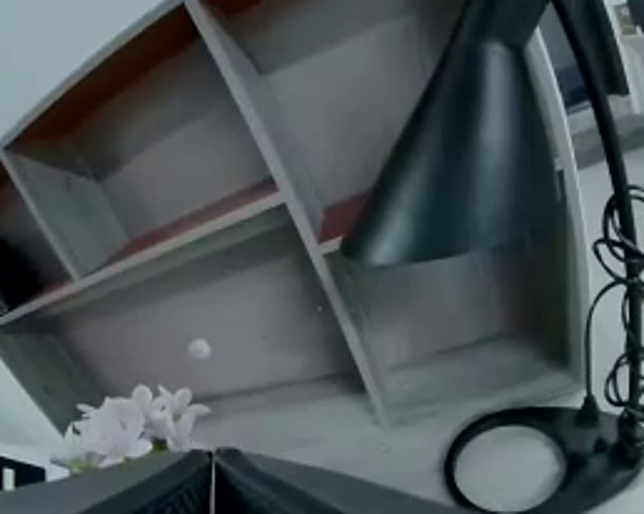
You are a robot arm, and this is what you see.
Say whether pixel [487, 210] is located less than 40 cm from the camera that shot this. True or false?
true
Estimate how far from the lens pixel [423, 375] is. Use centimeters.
The depth is 55.9 cm.
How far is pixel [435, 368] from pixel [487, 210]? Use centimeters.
I'd say 39.8 cm.
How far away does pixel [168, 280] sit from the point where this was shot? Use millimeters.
579 mm, roughly.
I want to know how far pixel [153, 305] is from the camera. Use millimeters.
The camera is 603 mm from pixel [153, 305].
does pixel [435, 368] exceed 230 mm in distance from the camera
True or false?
true
